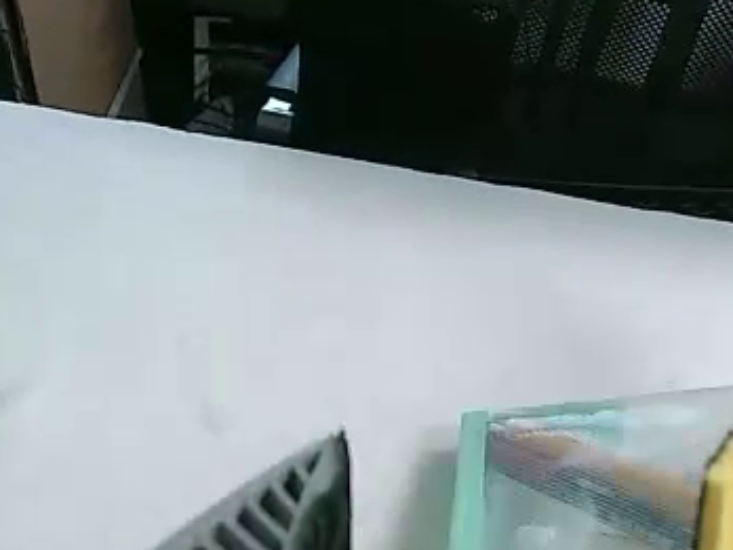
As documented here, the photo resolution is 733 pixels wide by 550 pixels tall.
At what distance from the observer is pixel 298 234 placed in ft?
1.487

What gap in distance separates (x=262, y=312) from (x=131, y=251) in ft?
0.223

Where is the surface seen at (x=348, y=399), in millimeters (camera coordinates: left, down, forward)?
(7, 49, 373)

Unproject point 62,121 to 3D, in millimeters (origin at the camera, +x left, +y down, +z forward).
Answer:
(156, -79, 499)

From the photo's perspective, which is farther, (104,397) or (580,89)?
(580,89)

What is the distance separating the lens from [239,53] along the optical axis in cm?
162.2

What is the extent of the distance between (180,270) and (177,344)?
0.155 feet

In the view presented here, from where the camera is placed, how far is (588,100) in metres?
0.649

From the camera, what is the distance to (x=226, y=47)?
161.5 cm

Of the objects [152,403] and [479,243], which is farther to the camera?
[479,243]

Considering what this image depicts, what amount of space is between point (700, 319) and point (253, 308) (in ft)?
0.690

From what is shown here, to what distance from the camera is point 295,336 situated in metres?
0.397

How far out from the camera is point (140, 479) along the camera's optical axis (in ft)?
1.083

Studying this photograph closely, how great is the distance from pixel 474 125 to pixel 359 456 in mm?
376

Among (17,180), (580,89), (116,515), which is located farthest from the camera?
(580,89)

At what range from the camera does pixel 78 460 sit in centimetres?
33.3

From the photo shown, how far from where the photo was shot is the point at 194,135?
1.665ft

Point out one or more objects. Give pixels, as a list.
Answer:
- pen (603, 483)
